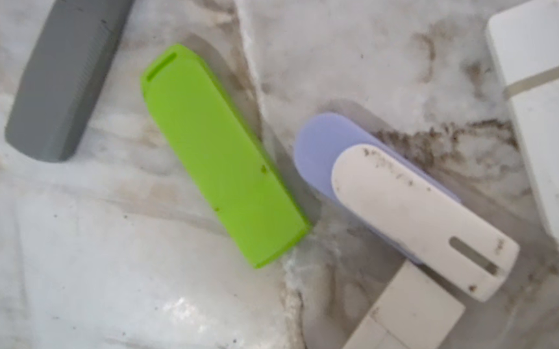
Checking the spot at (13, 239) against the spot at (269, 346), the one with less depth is the spot at (269, 346).
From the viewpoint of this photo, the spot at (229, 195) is 0.11 m away.
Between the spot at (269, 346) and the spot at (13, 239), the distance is 0.08 m.
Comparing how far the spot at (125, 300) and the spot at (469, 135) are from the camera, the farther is the spot at (125, 300).
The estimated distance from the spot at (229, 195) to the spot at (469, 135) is 0.06 m.
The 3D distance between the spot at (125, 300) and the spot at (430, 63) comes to 0.10 m.
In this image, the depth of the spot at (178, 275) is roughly 0.13 m.
